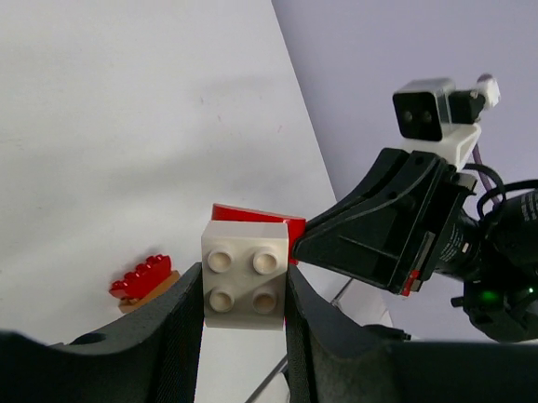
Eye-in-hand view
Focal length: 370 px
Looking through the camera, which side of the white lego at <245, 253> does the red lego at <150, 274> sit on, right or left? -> left
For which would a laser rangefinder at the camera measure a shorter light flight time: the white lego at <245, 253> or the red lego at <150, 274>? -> the white lego
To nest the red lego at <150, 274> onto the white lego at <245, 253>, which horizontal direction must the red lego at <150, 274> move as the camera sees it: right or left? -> right
